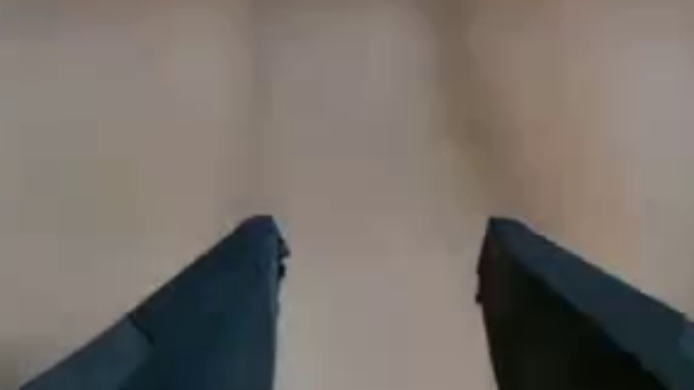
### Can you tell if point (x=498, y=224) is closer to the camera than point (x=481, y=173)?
yes

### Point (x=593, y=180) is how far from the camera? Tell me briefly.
Point (x=593, y=180) sits about 17.4 centimeters away.

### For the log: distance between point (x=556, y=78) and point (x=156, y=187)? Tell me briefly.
roughly 8.8 centimeters

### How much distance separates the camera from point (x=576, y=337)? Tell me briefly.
I'd estimate 7.7 centimeters.

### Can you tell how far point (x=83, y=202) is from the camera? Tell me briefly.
Estimated at 16.5 centimeters.

